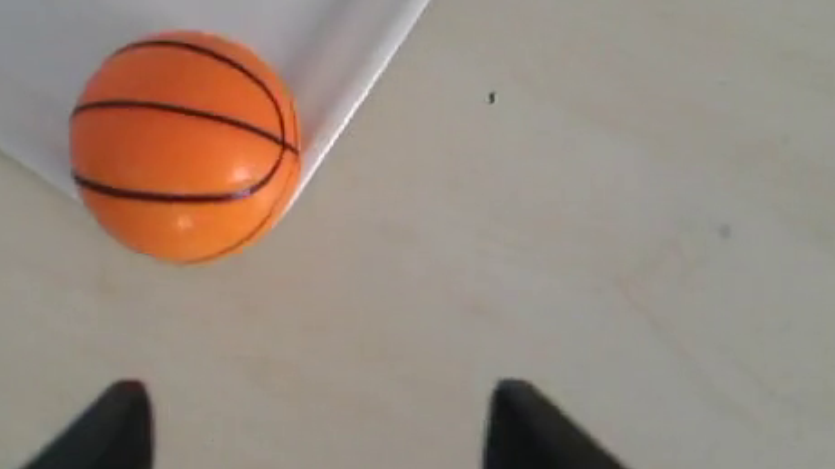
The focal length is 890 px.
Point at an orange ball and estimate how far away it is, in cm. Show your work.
Location: (187, 136)
Endpoints: (71, 147), (299, 147)
Apparent size = 299 - 71 = 228 px
Actual size ≈ 5.6 cm
Depth = focal length · actual size / apparent size = 890 · 5.6 / 228 = 21.9 cm
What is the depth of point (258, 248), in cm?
26.5
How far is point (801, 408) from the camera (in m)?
0.254
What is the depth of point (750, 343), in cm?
25.6
